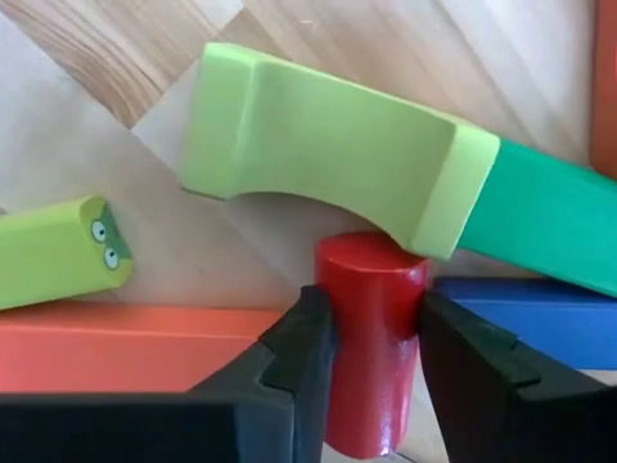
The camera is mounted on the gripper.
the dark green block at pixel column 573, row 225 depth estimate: 92 millimetres
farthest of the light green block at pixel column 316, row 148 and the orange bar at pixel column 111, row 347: The orange bar
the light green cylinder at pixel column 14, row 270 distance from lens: 108 millimetres
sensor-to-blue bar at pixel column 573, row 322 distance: 103 millimetres
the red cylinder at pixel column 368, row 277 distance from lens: 90 millimetres
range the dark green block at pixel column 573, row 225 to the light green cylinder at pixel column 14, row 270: 136 millimetres
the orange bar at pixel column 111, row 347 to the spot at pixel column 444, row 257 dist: 91 millimetres
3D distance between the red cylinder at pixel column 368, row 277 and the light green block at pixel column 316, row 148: 30 millimetres
